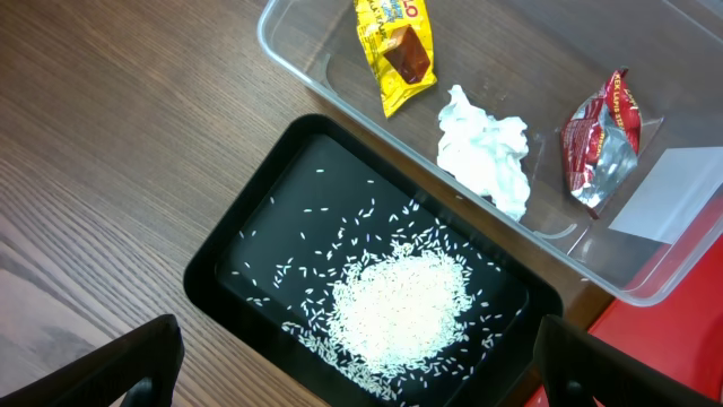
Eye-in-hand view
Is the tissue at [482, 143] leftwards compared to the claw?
no
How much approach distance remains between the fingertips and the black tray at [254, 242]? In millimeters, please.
approx. 214 millimeters
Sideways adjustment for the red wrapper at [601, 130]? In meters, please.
0.182 meters to the right
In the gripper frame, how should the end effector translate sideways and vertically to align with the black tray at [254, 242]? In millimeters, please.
98 millimeters to the left, then 106 millimeters down
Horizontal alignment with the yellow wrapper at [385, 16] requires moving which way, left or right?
right
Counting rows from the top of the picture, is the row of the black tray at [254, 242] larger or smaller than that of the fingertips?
smaller
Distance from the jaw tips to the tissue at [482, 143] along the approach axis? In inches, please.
approx. 8.5 inches
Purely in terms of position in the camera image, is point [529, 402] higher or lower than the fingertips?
lower
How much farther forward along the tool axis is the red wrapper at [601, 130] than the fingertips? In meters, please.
approx. 0.204 meters
